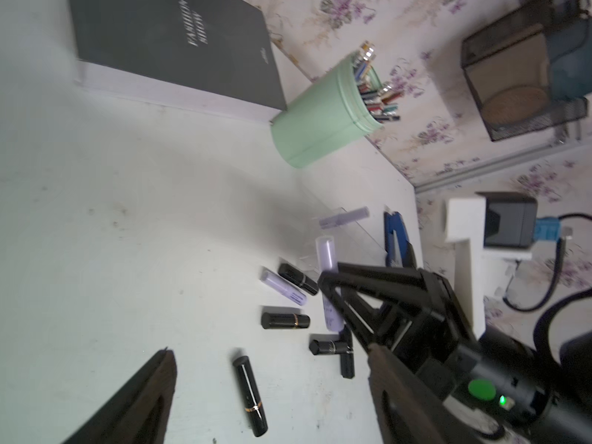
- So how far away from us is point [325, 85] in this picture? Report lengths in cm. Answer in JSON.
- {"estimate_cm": 35.3}
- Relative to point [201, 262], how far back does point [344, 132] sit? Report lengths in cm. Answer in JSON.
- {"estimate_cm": 8.0}
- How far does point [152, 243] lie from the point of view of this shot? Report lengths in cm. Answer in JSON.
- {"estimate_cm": 25.0}
